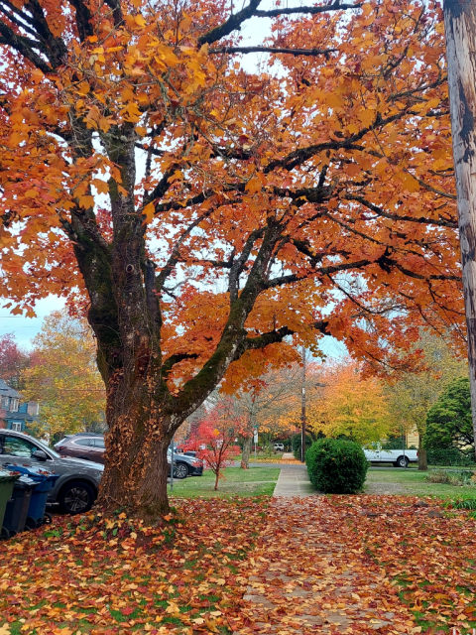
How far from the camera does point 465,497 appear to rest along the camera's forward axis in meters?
11.5

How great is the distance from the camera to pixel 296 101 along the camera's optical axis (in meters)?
8.20

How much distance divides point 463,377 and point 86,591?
21.1 metres

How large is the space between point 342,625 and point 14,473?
200 inches

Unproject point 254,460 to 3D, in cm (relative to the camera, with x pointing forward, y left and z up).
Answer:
(3603, -122, -1065)

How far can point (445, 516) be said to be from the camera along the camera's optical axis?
962 centimetres

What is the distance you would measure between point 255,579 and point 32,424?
3175 cm

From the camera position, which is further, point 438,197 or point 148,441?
point 438,197

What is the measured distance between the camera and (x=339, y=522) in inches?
355

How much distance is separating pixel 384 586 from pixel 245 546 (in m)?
2.27

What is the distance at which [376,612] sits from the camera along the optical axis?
14.5 feet

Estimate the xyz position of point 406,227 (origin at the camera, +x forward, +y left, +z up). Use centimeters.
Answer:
(912, -316, 169)

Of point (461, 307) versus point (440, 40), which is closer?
point (440, 40)

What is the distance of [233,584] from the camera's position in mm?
5133

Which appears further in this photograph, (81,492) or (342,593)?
(81,492)

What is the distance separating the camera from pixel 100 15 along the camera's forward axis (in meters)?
7.17

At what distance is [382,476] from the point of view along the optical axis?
2045 cm

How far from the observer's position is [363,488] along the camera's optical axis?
49.0 ft

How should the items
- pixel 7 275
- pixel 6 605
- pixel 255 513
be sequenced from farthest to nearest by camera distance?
pixel 255 513
pixel 7 275
pixel 6 605

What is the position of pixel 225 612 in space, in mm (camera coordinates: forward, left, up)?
(4297, 110, -2614)

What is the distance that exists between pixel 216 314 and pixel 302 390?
20.0 meters

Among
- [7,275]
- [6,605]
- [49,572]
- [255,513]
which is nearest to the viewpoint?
[6,605]

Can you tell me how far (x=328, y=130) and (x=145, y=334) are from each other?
392 cm
